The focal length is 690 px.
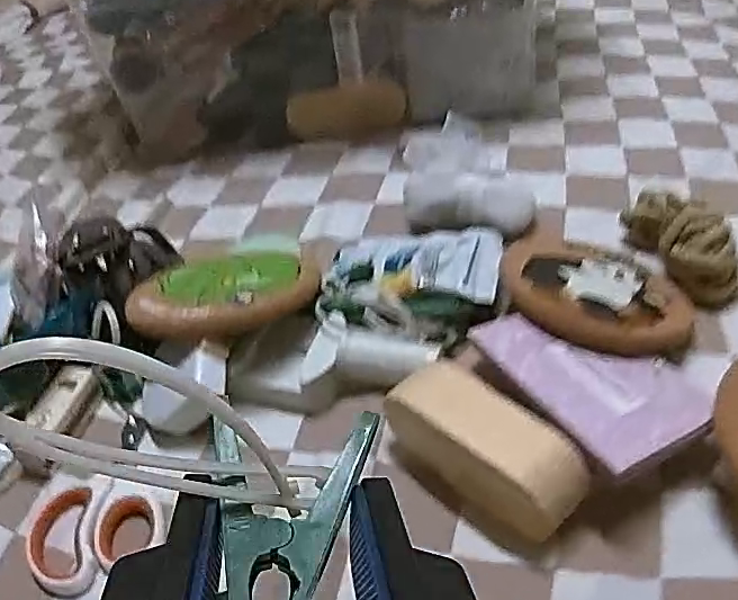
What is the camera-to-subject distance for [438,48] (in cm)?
47.5

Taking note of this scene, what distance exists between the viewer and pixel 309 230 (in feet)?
1.396

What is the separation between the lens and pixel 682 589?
214mm

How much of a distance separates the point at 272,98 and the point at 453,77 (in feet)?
0.447

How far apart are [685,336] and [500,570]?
0.134 m

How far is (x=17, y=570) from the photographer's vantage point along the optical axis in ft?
0.839

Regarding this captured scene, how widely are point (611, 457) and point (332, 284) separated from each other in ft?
0.551

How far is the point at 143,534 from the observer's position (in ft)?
0.884

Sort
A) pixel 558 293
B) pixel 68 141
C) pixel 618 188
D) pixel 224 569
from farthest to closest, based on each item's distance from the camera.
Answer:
pixel 68 141 → pixel 618 188 → pixel 558 293 → pixel 224 569

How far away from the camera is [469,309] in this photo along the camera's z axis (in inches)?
12.58

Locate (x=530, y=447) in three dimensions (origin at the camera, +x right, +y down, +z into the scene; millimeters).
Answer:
(56, 50, 233)

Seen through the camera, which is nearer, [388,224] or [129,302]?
[129,302]

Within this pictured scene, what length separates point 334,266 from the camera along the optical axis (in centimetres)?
38.3

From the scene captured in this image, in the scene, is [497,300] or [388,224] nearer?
[497,300]

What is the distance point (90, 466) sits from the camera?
0.118 metres

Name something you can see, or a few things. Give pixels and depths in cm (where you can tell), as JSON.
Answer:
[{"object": "green clothespin", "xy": [280, 561], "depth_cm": 10.7}, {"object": "white cord", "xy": [100, 403]}]

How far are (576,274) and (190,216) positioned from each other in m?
0.264

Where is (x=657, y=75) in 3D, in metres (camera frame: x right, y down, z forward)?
(0.238, -0.181, 0.512)
